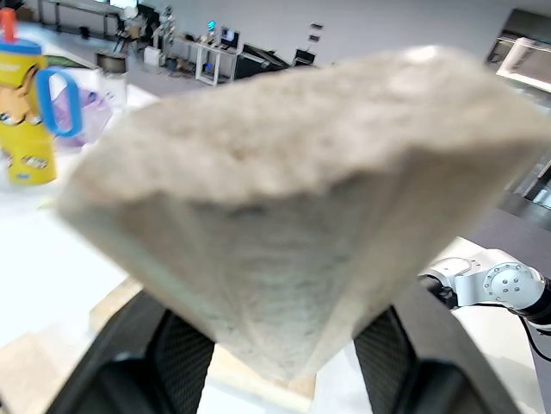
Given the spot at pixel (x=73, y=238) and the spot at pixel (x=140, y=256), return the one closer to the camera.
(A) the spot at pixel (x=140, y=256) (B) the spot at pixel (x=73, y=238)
A
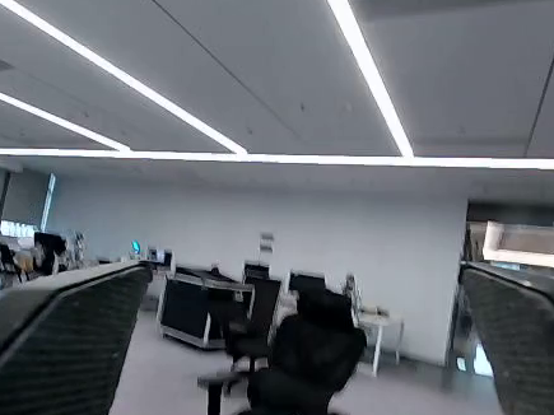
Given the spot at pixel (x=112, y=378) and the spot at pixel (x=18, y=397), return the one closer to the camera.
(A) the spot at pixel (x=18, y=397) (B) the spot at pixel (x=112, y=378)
A
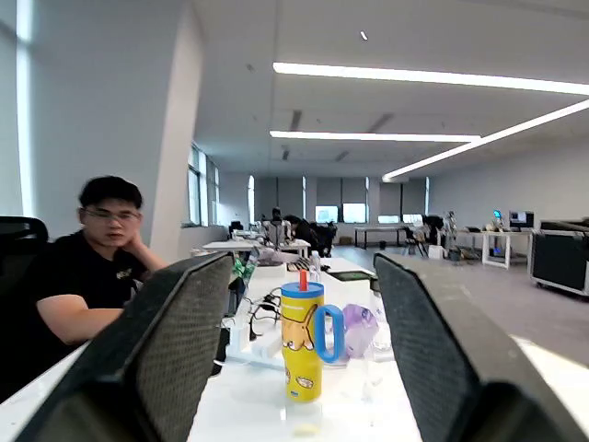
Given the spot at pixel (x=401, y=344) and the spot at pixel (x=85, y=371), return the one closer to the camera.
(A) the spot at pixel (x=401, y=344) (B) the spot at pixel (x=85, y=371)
B
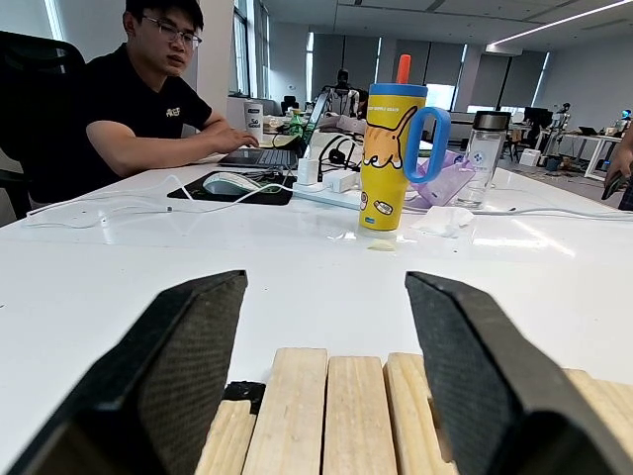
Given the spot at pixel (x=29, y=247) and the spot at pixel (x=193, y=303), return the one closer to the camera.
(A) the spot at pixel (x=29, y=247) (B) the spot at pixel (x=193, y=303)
B
